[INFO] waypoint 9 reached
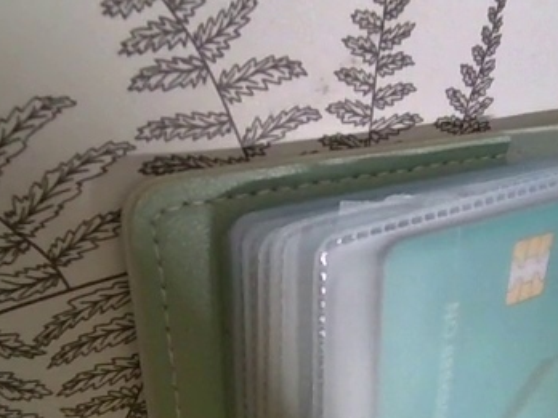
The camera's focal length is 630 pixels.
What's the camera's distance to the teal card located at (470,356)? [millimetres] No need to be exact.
94 mm
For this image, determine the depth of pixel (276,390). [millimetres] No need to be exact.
82 mm
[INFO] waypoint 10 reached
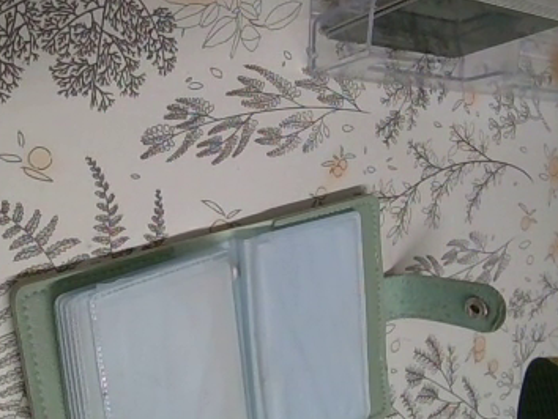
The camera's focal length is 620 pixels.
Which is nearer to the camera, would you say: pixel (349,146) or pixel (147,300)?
pixel (147,300)
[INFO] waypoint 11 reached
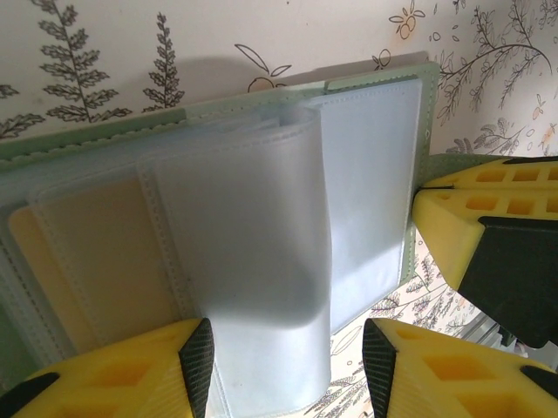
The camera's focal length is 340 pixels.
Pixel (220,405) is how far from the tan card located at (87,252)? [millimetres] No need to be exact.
70 mm
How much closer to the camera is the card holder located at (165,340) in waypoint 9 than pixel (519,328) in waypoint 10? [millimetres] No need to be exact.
291 mm
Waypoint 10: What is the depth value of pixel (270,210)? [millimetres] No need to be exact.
245 mm
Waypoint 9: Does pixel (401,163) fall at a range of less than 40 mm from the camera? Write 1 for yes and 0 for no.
0
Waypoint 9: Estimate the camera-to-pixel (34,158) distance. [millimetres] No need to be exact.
68 mm
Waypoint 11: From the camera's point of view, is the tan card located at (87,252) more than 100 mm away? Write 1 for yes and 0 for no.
0
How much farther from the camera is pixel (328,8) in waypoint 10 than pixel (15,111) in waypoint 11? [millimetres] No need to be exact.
187 mm
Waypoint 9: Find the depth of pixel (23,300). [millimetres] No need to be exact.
72 mm
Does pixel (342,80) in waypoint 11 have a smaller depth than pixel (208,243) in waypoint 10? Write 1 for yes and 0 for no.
1
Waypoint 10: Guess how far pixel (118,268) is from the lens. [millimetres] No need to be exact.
203 mm
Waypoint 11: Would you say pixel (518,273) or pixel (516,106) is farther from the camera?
pixel (516,106)
